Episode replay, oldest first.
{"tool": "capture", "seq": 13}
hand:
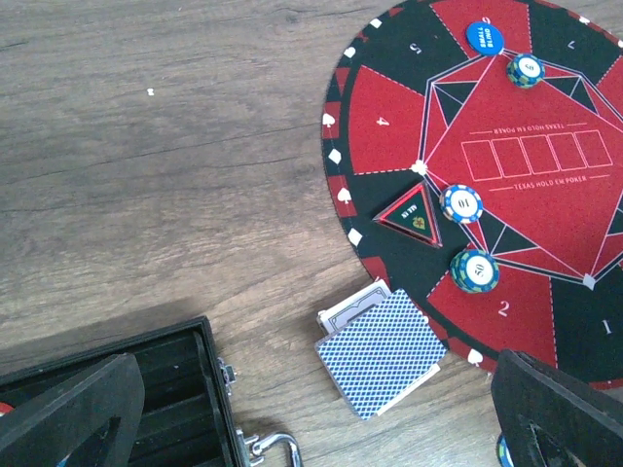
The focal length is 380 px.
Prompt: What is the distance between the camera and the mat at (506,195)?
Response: Estimated at 397 mm.

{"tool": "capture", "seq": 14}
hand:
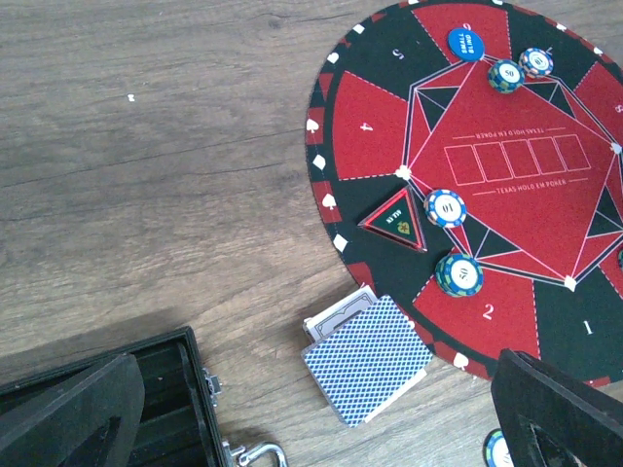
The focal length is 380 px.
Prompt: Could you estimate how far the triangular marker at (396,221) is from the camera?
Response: Close to 369 mm.

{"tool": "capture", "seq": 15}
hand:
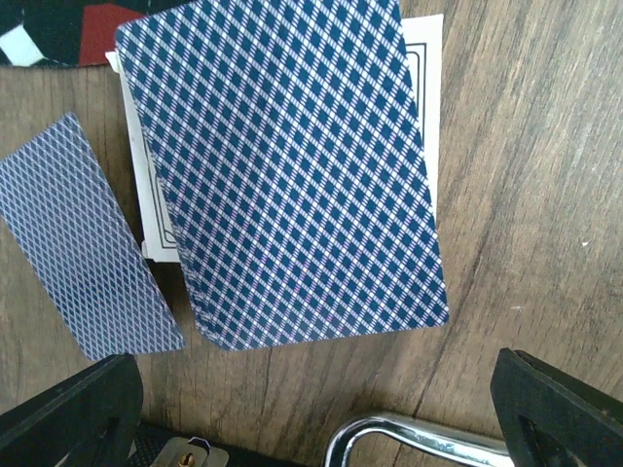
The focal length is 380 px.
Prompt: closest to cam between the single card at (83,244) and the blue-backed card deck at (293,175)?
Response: The blue-backed card deck, it seems.

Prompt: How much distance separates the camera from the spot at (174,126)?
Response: The depth is 89 mm.

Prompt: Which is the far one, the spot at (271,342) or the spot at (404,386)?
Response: The spot at (404,386), by depth.

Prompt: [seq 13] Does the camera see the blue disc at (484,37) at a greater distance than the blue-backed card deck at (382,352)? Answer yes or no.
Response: Yes.

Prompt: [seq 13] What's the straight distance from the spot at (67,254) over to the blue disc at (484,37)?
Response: Around 504 mm.

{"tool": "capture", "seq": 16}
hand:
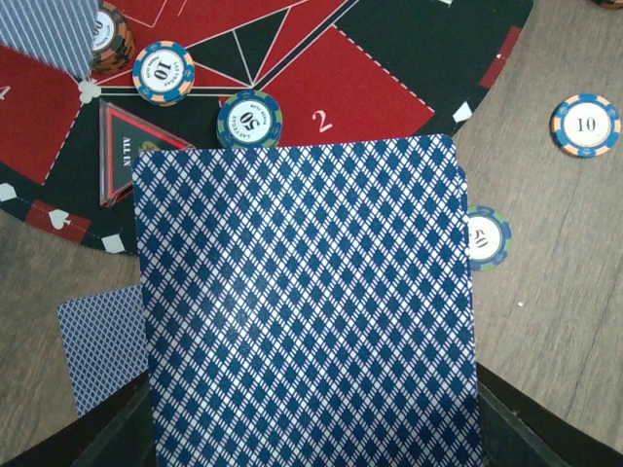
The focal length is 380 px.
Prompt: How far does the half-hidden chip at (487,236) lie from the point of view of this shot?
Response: Approximately 234 mm.

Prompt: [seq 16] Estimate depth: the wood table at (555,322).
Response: Close to 232 mm.

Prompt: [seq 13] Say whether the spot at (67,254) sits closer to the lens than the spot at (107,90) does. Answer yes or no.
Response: Yes.

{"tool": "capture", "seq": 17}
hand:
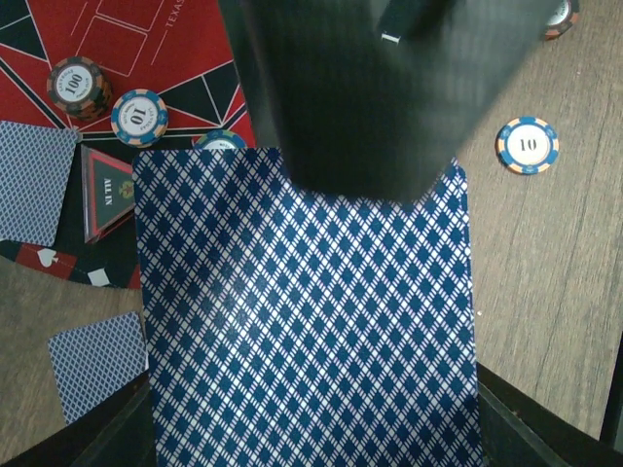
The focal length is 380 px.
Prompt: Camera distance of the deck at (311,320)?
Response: Its depth is about 72 mm.

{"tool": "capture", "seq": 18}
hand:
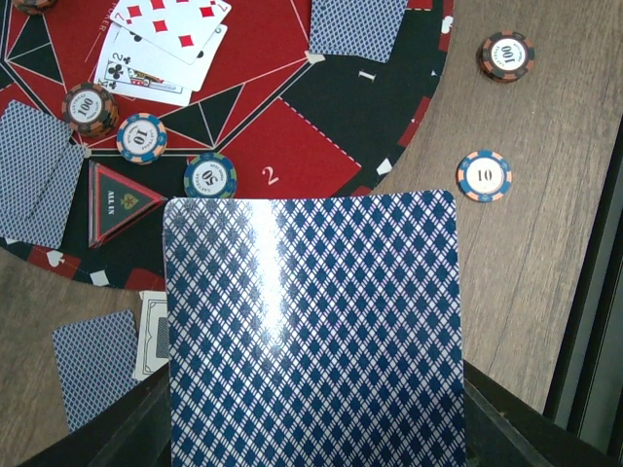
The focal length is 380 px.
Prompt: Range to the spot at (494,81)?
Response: It's 299 mm away.

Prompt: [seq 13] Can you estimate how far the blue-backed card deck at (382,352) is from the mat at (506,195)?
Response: Around 225 mm, point to point.

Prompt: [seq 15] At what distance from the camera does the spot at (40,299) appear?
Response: Its depth is about 159 mm.

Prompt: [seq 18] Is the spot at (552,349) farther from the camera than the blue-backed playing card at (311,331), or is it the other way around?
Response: That's the spot at (552,349).

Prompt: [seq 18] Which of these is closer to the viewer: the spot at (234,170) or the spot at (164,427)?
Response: The spot at (164,427) is closest.

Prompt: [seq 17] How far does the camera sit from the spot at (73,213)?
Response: The camera is 270 mm from the spot at (73,213).

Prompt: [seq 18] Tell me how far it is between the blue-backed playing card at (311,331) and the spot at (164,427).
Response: Approximately 35 mm.

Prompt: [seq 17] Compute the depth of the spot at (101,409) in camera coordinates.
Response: Depth: 65 mm.

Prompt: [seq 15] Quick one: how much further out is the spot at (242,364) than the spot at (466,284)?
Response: The spot at (242,364) sits 24 mm further back.

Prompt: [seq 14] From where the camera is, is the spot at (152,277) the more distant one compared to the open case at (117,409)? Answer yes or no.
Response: Yes.

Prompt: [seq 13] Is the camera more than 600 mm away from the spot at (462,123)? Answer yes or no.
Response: No.

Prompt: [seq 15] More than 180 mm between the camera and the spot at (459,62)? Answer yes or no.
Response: No.

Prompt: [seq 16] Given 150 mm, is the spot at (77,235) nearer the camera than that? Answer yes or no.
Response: No.

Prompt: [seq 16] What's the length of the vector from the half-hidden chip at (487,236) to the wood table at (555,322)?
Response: Roughly 67 mm.

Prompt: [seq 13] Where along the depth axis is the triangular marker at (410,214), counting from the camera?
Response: Estimated at 367 mm.

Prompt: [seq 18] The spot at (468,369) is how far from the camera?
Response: The camera is 78 mm from the spot at (468,369).

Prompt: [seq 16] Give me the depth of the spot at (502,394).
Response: About 69 mm from the camera.

